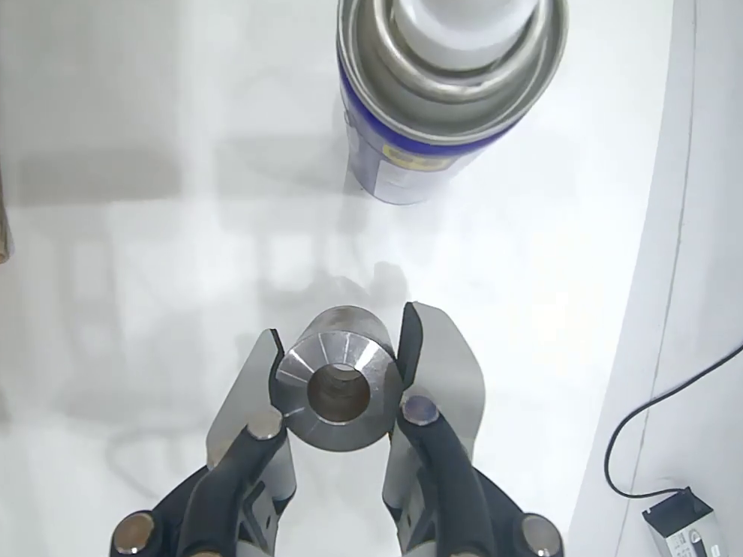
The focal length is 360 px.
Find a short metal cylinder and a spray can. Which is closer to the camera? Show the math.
Short metal cylinder: pixel (338, 393), depth: about 9.9 cm
Spray can: pixel (446, 64), depth: about 6.1 cm
Compare the depths: 6.1 < 9.9
Closer to the camera: spray can
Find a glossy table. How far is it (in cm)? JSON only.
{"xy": [131, 236], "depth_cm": 17.0}
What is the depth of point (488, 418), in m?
0.179
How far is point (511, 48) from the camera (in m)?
0.061
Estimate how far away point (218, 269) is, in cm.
17.1
